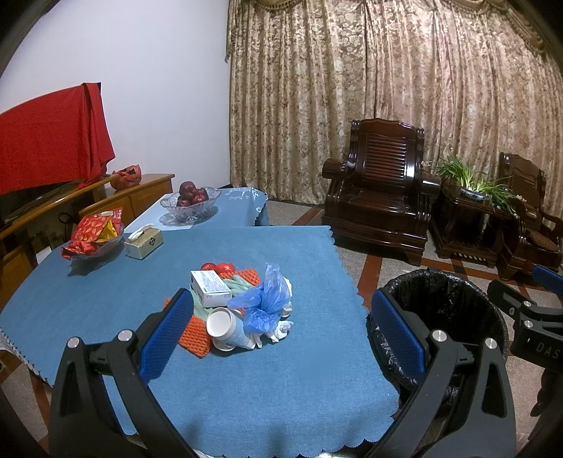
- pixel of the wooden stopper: no wooden stopper visible
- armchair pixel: (381, 197)
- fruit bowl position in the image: (190, 204)
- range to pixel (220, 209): 95.8 centimetres
